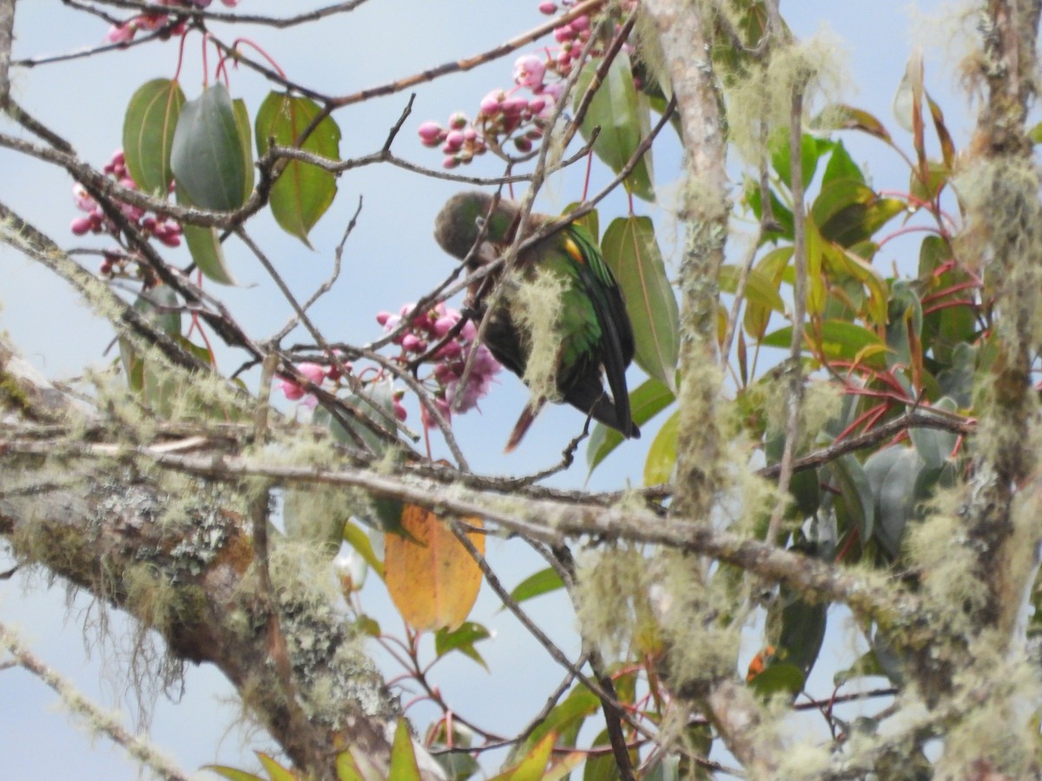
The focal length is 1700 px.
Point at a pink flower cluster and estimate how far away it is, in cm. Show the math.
Pixel: (128, 212)
Opposite edges: (73, 187), (178, 246)
Apparent size = sqrt((178 - 73)^2 + (246 - 187)^2) = 120 px
Actual size ≈ 8.9 cm
Distance = focal length * actual size / apparent size = 1700 * 8.9 / 120 = 126.1 cm
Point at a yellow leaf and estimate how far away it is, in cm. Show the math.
Pixel: (431, 571)
Opposite edges: (415, 505), (444, 628)
Apparent size = sqrt((444 - 415)^2 + (628 - 505)^2) = 126 px
Actual size ≈ 8.4 cm
Distance = focal length * actual size / apparent size = 1700 * 8.4 / 126 = 113.3 cm
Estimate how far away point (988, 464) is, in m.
0.74
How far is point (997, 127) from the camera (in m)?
0.75
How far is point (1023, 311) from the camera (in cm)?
73.9
